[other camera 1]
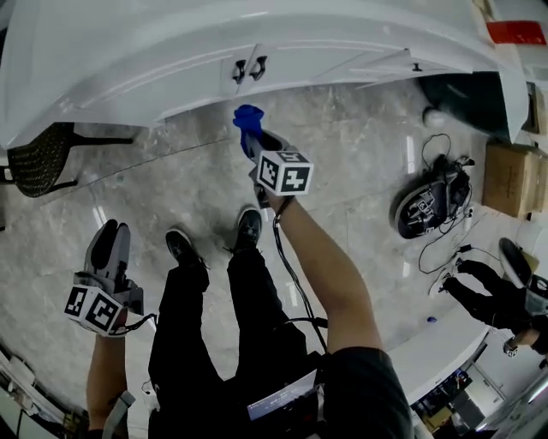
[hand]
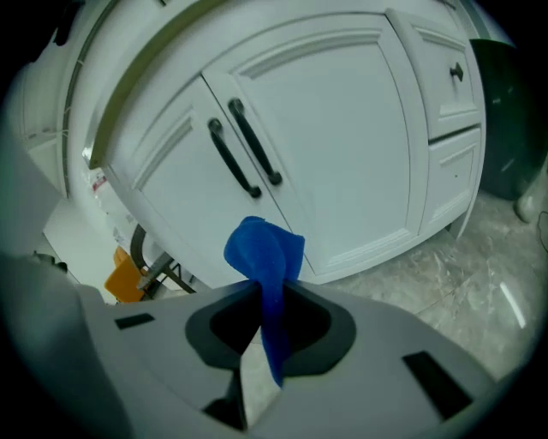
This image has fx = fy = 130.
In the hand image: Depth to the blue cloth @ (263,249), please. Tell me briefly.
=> Approximately 102 millimetres.
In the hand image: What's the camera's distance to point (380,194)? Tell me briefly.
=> Roughly 188 millimetres.
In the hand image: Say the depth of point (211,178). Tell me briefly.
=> Somewhere near 187 millimetres.
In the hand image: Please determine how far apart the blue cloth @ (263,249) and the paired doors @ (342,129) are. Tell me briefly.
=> 178 millimetres or so.
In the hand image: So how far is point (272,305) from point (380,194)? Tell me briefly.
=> 238 millimetres
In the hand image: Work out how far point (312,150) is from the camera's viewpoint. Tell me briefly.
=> About 160 millimetres.
